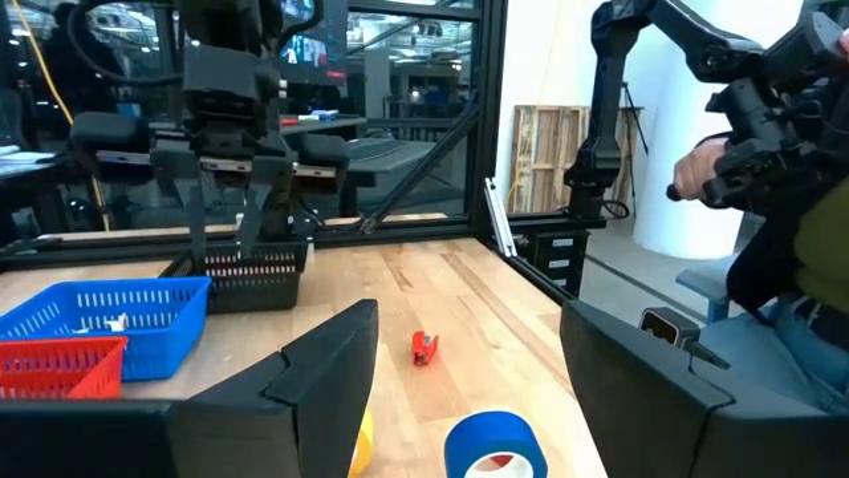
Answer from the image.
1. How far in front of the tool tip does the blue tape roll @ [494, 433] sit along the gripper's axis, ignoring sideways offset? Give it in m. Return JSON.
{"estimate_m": 0.112}
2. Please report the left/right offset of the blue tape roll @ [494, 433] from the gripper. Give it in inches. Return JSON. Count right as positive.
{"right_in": 1.2}
